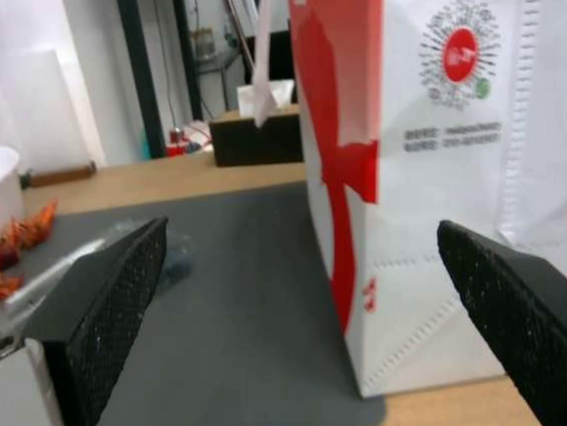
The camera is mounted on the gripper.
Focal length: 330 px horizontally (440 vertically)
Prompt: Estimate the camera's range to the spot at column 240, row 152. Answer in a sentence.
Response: The spot at column 240, row 152 appears at a camera distance of 27.9 in.

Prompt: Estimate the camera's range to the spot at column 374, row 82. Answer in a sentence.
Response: The spot at column 374, row 82 appears at a camera distance of 7.2 in.

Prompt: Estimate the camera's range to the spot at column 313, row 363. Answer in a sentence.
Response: The spot at column 313, row 363 appears at a camera distance of 11.6 in.

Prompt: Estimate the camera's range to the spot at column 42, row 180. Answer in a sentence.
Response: The spot at column 42, row 180 appears at a camera distance of 31.3 in.

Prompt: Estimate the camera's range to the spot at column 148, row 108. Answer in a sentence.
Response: The spot at column 148, row 108 appears at a camera distance of 36.7 in.

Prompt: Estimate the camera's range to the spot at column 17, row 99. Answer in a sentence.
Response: The spot at column 17, row 99 appears at a camera distance of 29.9 in.

